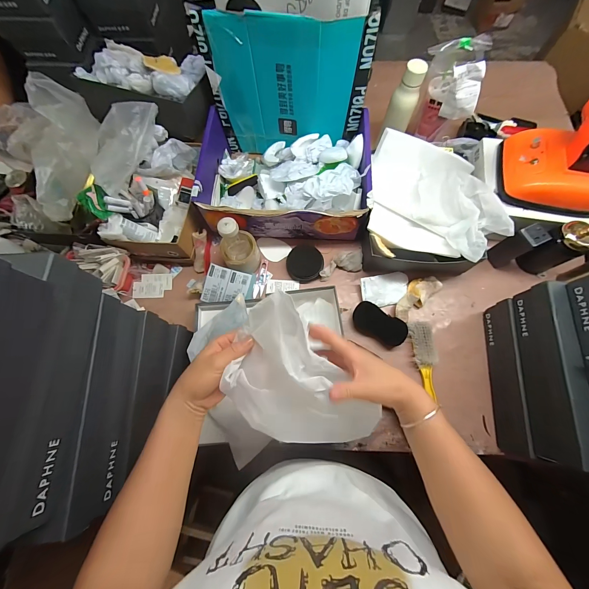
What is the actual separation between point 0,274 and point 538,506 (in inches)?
49.87

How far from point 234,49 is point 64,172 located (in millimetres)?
442

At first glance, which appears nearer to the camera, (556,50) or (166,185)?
(166,185)

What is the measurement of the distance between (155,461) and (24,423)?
5.32 inches

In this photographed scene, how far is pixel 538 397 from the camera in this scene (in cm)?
49.1

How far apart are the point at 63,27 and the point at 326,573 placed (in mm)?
1110

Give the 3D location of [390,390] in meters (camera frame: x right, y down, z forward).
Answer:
(0.117, 0.116, 0.340)

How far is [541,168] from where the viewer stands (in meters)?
0.57

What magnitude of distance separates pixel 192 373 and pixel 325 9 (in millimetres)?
638

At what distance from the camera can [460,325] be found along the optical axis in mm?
655

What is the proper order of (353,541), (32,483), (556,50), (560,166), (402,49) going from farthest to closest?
(402,49), (556,50), (560,166), (32,483), (353,541)

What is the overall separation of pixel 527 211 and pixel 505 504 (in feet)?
1.95

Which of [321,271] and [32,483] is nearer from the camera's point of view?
[32,483]

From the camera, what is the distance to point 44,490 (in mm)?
322

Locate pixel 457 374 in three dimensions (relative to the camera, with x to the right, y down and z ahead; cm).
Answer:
(37.3, 18.2, 63.4)

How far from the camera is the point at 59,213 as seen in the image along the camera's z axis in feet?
2.03

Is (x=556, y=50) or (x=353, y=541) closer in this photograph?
(x=353, y=541)

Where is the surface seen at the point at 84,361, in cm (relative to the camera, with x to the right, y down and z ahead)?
(-28.4, 9.0, 37.9)

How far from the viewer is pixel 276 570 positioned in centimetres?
22.9

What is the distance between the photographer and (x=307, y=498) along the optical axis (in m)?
0.36

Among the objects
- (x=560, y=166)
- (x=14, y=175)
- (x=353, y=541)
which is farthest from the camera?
(x=14, y=175)

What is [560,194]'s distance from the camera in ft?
1.94

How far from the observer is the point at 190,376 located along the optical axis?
0.35 metres
